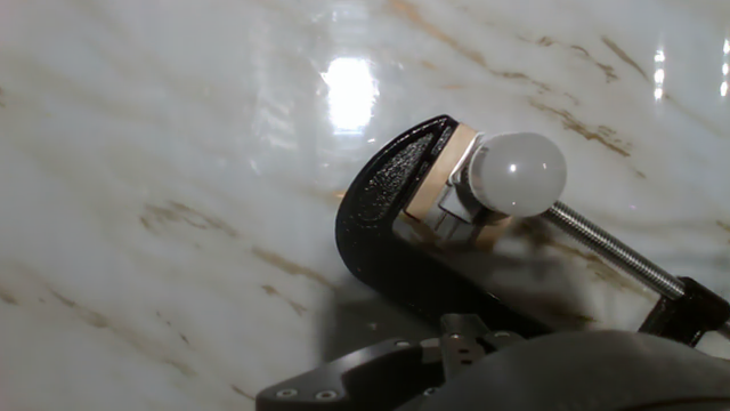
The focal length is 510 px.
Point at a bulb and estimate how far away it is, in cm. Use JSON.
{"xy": [518, 172], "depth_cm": 28.7}
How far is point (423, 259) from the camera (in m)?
0.40
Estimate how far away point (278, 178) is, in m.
0.39
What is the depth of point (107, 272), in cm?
39.6
